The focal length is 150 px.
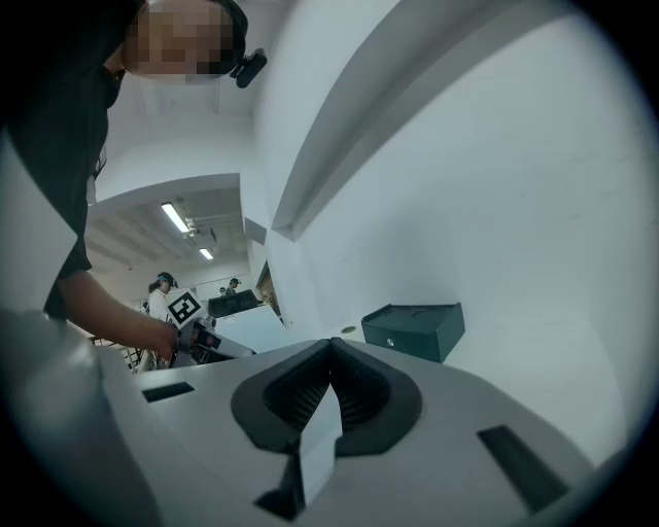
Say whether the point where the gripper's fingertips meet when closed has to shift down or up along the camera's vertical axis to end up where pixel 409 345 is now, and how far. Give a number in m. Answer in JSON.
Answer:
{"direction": "down", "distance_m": 0.129}

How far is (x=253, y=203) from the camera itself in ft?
3.737

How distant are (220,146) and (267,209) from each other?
0.947m

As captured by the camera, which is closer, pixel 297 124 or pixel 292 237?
pixel 297 124

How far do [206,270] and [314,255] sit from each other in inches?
253.26

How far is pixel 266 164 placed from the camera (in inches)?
38.79

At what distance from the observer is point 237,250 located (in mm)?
5695

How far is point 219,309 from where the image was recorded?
872 millimetres

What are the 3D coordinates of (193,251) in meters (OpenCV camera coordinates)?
(-5.512, -0.424, 5.070)

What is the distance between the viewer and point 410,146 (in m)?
0.332

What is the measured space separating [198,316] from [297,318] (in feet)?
2.976

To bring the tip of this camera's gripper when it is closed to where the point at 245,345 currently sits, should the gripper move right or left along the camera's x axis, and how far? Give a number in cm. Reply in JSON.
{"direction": "left", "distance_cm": 23.9}

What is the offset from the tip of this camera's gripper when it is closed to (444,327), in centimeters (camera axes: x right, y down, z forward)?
(23.4, 7.8, 14.9)

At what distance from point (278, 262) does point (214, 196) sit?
9.771 ft

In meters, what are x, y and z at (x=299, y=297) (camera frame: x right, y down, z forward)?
(-0.231, 0.267, 1.129)

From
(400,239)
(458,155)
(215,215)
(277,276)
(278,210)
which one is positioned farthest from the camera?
(215,215)

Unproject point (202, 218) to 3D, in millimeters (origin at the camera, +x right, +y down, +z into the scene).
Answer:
(-2636, -898, 2623)

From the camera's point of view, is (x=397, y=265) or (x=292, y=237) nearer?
(x=397, y=265)

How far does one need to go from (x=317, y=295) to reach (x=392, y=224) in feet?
2.440

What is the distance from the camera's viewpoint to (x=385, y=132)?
1.237ft

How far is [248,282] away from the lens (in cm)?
584.0

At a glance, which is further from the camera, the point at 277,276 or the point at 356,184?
the point at 277,276

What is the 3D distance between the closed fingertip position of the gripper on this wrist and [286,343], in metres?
0.438

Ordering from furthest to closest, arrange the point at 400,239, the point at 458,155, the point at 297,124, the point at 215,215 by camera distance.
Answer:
the point at 215,215, the point at 297,124, the point at 400,239, the point at 458,155

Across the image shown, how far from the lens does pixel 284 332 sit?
0.495m

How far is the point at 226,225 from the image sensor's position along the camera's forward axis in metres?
3.742

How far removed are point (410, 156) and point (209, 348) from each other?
0.630 meters
